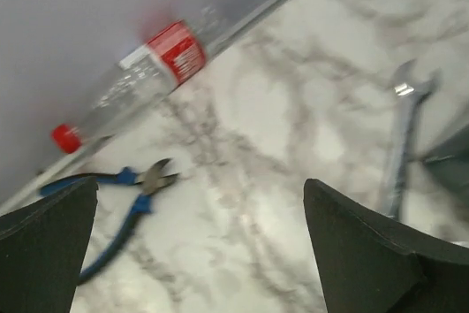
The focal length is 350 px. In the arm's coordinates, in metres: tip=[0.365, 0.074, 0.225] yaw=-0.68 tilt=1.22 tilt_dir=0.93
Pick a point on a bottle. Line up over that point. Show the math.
Bottle: at (162, 64)
Spot straight below the gripper: (232, 232)
Gap right in the image ≈ -0.067 m
Gap up in the image ≈ 0.169 m
Image right, in the arm's axes = (cos(yaw), sin(yaw)) = (cos(-0.68), sin(-0.68)) = (0.778, -0.629)
Image up, in the arm's axes = (-sin(yaw), cos(yaw)) = (0.629, 0.778)
Move = gap right × image right + gap up × image up = -0.067 × (0.778, -0.629) + 0.169 × (0.629, 0.778) = (0.054, 0.174) m
Target = tip + move = (0.365, 0.074) + (0.054, 0.174) = (0.419, 0.248) m
Length of the move = √(0.054² + 0.174²) = 0.182 m
Lined up before moving (within 0.02 m)? 0.182 ≥ 0.02, so no
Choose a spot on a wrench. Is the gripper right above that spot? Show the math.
Wrench: at (412, 94)
Spot straight below the gripper: (232, 232)
Gap right in the image ≈ 0.194 m
Gap up in the image ≈ 0.138 m
Image right, in the arm's axes = (cos(yaw), sin(yaw)) = (cos(-0.68), sin(-0.68)) = (0.778, -0.629)
Image up, in the arm's axes = (-sin(yaw), cos(yaw)) = (0.629, 0.778)
Move = gap right × image right + gap up × image up = 0.194 × (0.778, -0.629) + 0.138 × (0.629, 0.778) = (0.238, -0.015) m
Target = tip + move = (0.365, 0.074) + (0.238, -0.015) = (0.603, 0.059) m
Length of the move = √(0.238² + (-0.015)²) = 0.238 m
Lined up (within 0.02 m)? 0.238 ≥ 0.02, so no
